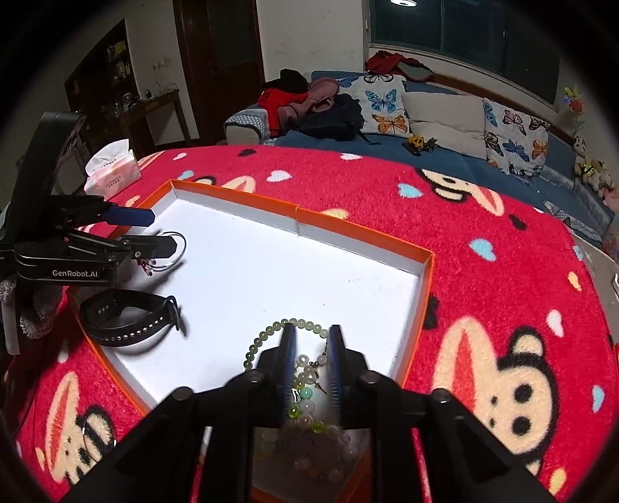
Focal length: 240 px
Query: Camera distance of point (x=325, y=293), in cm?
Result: It's 17.5 centimetres away.
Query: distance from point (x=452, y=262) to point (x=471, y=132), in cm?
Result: Roughly 157.6 centimetres in a straight line.
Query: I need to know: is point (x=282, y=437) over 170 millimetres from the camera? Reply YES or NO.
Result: NO
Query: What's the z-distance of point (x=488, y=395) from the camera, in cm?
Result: It's roughly 11.3 centimetres from the lens.
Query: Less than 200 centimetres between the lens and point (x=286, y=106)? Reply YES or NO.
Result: YES
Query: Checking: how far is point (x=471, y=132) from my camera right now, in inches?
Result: Roughly 43.5 inches.
